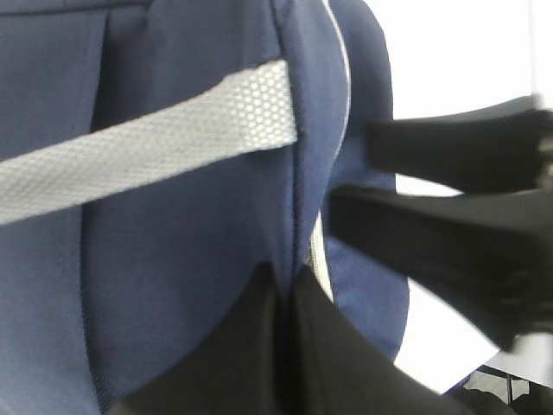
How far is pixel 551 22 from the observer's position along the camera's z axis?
2.280 feet

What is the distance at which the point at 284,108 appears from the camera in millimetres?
107

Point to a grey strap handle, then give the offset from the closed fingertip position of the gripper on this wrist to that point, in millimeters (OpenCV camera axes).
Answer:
(147, 152), offset (-34, -42, -14)

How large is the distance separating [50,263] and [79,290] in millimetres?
12

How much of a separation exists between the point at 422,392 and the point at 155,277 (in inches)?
3.61

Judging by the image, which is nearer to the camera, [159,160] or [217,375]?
[217,375]

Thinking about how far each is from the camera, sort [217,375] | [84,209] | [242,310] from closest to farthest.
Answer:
1. [217,375]
2. [242,310]
3. [84,209]

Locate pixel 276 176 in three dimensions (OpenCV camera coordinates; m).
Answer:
(0.000, -0.004, 0.114)

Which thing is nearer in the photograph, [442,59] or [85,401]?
[85,401]

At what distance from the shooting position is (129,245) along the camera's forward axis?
0.429 ft

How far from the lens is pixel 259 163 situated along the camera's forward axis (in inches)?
4.69

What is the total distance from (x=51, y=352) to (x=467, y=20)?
0.576m

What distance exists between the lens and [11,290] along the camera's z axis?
130 mm

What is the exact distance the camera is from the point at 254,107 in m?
0.105

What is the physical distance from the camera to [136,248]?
0.430 feet

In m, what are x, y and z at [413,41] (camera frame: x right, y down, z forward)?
(0.149, -0.165, 0.467)

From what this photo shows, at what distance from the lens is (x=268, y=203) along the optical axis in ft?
0.387

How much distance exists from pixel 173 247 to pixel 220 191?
0.076 feet
